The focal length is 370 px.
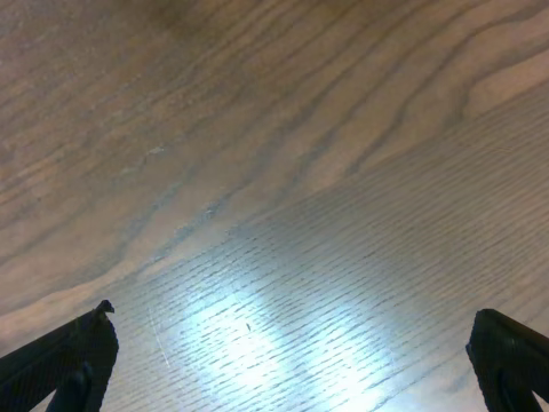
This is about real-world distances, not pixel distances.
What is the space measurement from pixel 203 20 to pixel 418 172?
0.150 meters

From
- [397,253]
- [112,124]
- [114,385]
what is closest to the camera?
[112,124]

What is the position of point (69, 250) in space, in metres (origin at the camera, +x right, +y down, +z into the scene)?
(-0.125, 0.027, 0.231)

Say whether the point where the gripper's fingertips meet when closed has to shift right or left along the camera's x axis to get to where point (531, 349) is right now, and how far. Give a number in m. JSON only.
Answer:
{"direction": "right", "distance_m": 0.046}

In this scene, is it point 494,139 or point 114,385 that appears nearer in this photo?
point 494,139

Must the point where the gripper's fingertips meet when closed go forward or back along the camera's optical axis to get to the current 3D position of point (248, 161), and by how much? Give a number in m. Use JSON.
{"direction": "forward", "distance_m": 0.124}

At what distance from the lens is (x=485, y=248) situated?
0.770 ft

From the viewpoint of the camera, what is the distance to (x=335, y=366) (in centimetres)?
25.4

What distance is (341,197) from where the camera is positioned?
225mm

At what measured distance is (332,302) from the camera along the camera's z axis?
242 millimetres

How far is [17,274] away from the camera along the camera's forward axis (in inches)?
9.21

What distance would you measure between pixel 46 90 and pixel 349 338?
0.778 ft

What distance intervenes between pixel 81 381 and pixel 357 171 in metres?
0.175

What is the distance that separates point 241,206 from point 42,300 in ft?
0.460

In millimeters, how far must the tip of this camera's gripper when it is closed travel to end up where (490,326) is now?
48

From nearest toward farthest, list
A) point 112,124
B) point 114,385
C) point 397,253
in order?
point 112,124
point 397,253
point 114,385

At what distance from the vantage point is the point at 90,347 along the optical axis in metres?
0.089

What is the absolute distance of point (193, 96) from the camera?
0.210 meters

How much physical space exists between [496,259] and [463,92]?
0.363ft

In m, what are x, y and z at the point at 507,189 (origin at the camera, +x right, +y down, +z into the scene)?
(0.146, -0.010, 0.225)

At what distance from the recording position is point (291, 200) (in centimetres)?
22.5

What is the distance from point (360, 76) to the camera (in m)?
0.208

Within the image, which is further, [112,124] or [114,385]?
[114,385]

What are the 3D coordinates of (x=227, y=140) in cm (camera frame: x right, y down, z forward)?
(-2.7, -3.8, 21.6)

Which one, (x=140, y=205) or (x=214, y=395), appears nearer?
(x=140, y=205)

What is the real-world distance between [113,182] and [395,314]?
196mm

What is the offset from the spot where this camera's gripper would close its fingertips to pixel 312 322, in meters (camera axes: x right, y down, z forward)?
(0.022, 0.042, 0.150)
